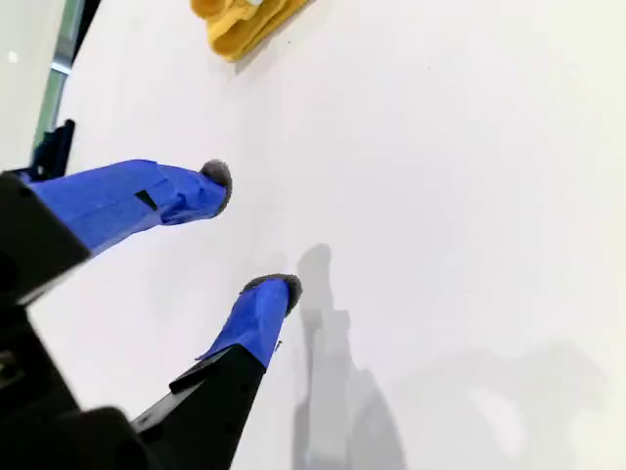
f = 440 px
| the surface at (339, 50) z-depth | 15.5cm |
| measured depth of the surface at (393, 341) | 12.2cm |
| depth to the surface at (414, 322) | 11.8cm |
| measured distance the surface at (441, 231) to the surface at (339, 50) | 7.8cm |
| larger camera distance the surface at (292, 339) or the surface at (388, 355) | the surface at (292, 339) |
